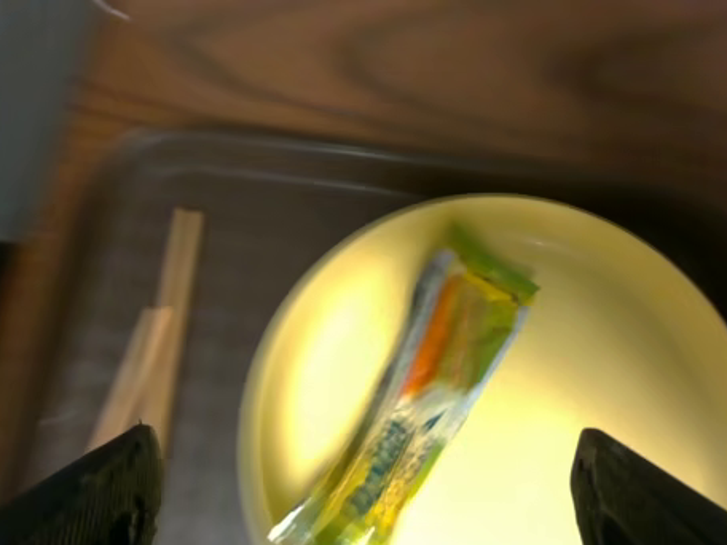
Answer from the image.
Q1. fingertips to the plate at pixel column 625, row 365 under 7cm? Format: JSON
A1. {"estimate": false}

